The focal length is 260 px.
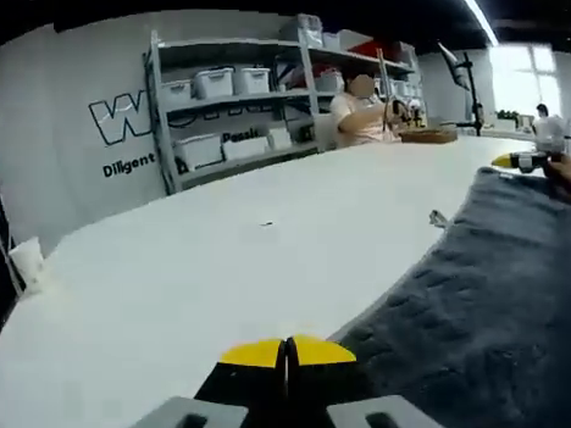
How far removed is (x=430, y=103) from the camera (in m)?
4.273

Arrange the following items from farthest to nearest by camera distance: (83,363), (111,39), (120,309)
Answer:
(111,39), (120,309), (83,363)

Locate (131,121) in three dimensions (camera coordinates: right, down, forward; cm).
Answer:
(-150.3, -92.3, 208.1)

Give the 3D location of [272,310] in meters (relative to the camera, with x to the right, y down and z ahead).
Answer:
(-0.010, 0.079, 0.200)

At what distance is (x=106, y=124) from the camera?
1935 mm

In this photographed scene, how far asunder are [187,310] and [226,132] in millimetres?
2738

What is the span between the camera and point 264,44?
2124 mm

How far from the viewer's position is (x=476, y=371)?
0.311ft

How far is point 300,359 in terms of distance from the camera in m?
0.084

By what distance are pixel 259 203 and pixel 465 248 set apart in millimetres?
397

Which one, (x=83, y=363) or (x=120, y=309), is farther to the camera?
(x=120, y=309)

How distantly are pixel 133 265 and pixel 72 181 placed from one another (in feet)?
7.689

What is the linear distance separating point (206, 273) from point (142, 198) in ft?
7.913

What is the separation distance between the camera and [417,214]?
0.332 metres

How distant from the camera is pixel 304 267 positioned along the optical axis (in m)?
0.257

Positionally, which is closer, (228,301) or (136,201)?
(228,301)

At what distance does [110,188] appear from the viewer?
2.065 meters

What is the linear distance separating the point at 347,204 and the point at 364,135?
120.5 cm

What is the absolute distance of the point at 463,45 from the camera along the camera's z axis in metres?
3.717

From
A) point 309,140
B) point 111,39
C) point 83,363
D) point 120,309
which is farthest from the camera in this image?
point 309,140

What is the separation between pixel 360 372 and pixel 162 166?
2.612 meters

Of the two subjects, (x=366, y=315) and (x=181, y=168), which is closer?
(x=366, y=315)

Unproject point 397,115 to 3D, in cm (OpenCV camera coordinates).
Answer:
(62.0, -55.4, 126.8)
